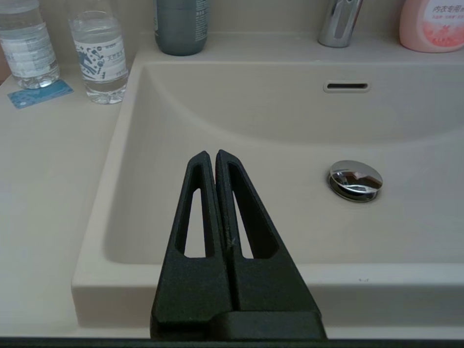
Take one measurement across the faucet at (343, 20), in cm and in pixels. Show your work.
Real span ≈ 4.2 cm
Edge pixels: (325, 15), (355, 24)
Span in pixels = √((355 − 325)² + (24 − 15)²) = 31 px
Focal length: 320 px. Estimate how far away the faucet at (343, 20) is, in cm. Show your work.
Distance from the camera = focal length × real span ÷ span in pixels = 320 × 4.2 ÷ 31 = 43.4 cm
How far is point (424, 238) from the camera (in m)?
0.350
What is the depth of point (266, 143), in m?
0.474
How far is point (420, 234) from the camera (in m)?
0.355
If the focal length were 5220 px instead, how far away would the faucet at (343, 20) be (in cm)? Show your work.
Distance from the camera = focal length × real span ÷ span in pixels = 5220 × 4.2 ÷ 31 = 707.2 cm
